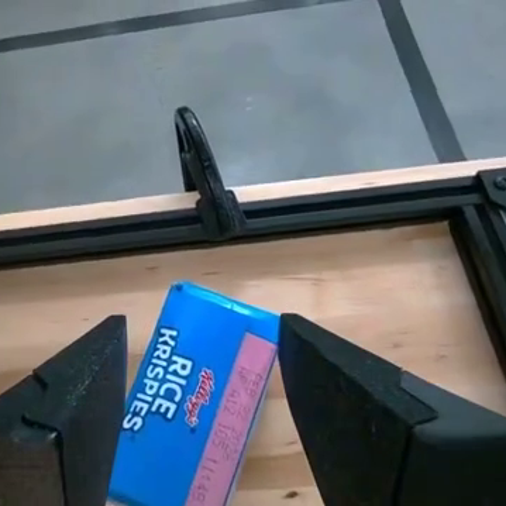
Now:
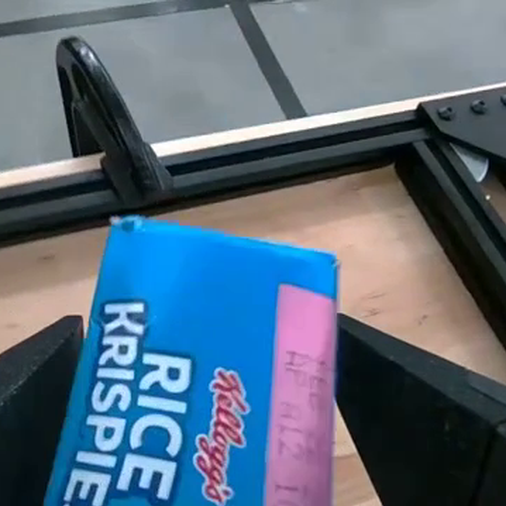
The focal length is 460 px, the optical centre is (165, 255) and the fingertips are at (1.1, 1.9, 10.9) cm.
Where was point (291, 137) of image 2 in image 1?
[353, 193]
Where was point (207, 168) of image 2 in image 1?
[279, 213]
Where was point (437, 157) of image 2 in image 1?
[483, 221]
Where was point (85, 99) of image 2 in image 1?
[191, 152]
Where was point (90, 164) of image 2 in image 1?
[188, 202]
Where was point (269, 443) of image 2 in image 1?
[220, 405]
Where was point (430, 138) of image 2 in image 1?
[481, 204]
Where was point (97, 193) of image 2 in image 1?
[189, 227]
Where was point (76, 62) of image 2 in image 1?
[186, 129]
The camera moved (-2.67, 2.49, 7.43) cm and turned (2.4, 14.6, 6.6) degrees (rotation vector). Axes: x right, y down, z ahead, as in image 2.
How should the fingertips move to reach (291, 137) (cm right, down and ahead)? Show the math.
Match in image 1: (353, 193)
Lens distortion: small
Corrected for the turn = (353, 193) rotated by (-2.4, -14.6, -6.6) degrees = (220, 203)
Shift in x = 220 − 291 = -71 px
Pixels from centre = 220 − 165 = 55 px
Depth = (focal length × move right − pixels from centre × move ahead) / shift = (460 × (-2.67) − 55 × 7.43) / (-71) = (-1228.2 − 408.65) / (-71) = -1636.85 / (-71) = 23.1 cm
Right of the camera = (x − centre x) × depth / focal length = (291 − 165) × 23.1 / 460 = 6.3 cm
Down from the camera = (y − centre y) × depth / focal length = (137 − 255) × 23.1 / 460 = -5.9 cm
From the fingertips = (right, down, depth) − fingertips = (6.3, -5.9, 23.1) − (1.1, 1.9, 10.9) = (5.2, -7.8, 12.2) cm
Would closing now pinch that exact spot? no
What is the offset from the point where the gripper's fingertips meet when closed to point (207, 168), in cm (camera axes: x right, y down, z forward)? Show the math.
Match in image 1: (279, 213)
Lens distortion: small
Corrected for the turn = (279, 213) rotated by (-2.4, -14.6, -6.6) degrees = (155, 228)
Shift in y = 228 − 168 = 60 px
Pixels from centre = 228 − 255 = -27 px
Depth = (focal length × move down − pixels from centre × move ahead) / shift = (460 × 2.49 − (-27) × 7.43) / 60 = (1145.4 − (-200.61)) / 60 = 1346.01 / 60 = 22.4 cm
Right of the camera = (x − centre x) × depth / focal length = (207 − 165) × 22.4 / 460 = 2.0 cm
Down from the camera = (y − centre y) × depth / focal length = (168 − 255) × 22.4 / 460 = -4.2 cm
From the fingertips = (right, down, depth) − fingertips = (2.0, -4.2, 22.4) − (1.1, 1.9, 10.9) = (0.9, -6.1, 11.5) cm
Would closing now pinch that exact spot? no
